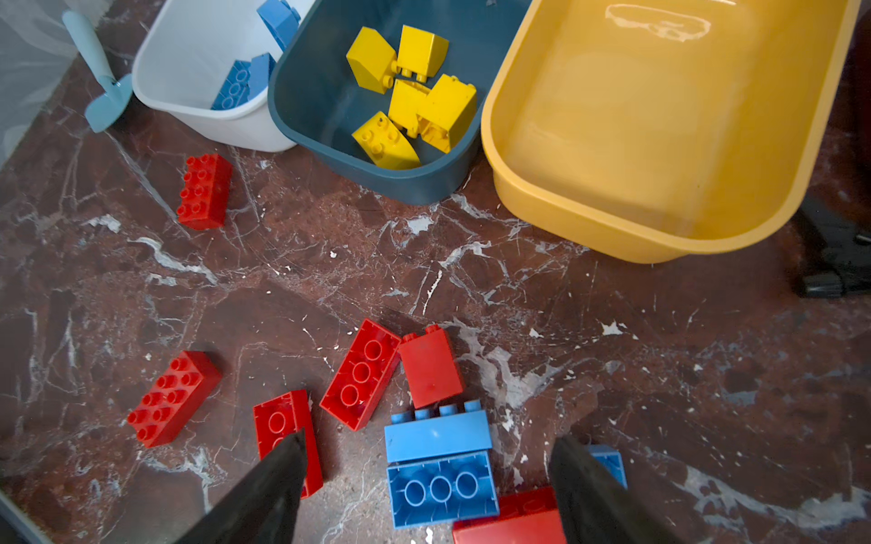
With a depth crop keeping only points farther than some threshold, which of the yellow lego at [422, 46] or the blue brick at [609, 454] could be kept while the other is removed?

The yellow lego

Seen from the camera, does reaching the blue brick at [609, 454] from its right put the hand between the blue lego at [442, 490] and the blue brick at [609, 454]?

No

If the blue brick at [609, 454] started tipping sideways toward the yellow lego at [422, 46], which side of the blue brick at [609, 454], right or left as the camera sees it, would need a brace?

Left

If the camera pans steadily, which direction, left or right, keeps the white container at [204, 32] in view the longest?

Left

